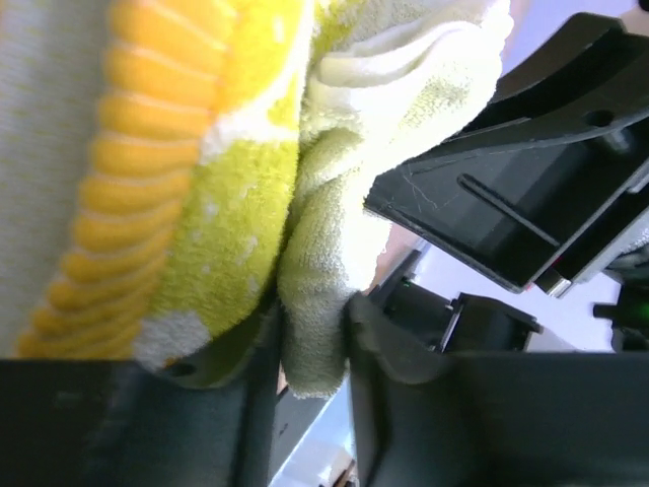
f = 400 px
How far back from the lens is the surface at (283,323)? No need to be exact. 5in
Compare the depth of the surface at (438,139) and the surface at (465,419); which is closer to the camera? the surface at (465,419)
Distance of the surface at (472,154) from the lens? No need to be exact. 5in
